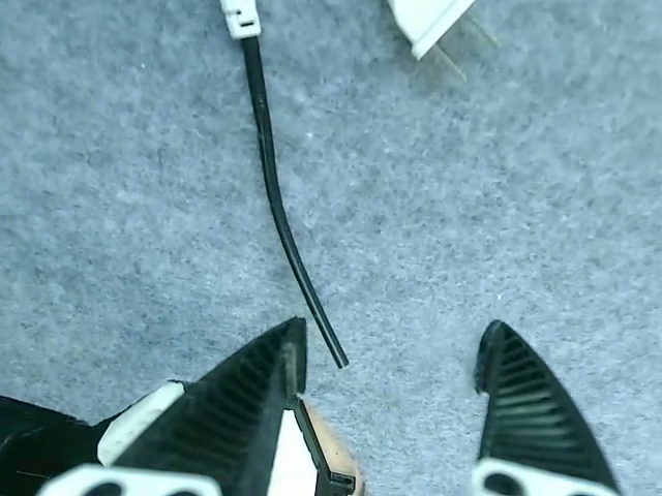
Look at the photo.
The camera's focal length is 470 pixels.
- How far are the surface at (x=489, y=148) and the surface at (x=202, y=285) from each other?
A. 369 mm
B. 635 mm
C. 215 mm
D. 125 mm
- D.
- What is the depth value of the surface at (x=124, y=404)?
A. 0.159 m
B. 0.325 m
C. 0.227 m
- C.
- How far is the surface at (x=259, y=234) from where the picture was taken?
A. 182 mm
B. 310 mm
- A.
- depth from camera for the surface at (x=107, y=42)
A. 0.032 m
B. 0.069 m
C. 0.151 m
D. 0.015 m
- C.
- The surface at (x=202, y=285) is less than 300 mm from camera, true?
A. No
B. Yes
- B.
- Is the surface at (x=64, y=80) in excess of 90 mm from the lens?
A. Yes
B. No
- A.
